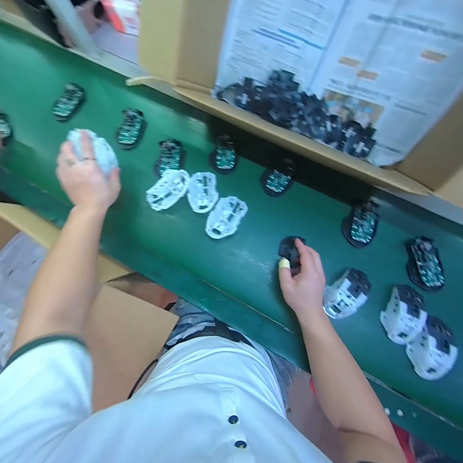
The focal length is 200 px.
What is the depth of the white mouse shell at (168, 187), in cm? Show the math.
Endpoints: (185, 171), (151, 208)
Physical size ≈ 12.4 cm
Size in pixels = sqrt((185 - 151)^2 + (208 - 171)^2) = 50 px
Depth = focal length * physical size / size in pixels = 200 * 12.4 / 50 = 49.6 cm
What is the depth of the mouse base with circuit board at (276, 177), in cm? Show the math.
Endpoints: (279, 159), (279, 196)
Physical size ≈ 9.4 cm
Size in pixels = 196 - 159 = 37 px
Depth = focal length * physical size / size in pixels = 200 * 9.4 / 37 = 50.8 cm
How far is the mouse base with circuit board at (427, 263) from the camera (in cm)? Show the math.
Endpoints: (417, 237), (431, 291)
Physical size ≈ 12.3 cm
Size in pixels = sqrt((431 - 417)^2 + (291 - 237)^2) = 56 px
Depth = focal length * physical size / size in pixels = 200 * 12.3 / 56 = 43.9 cm
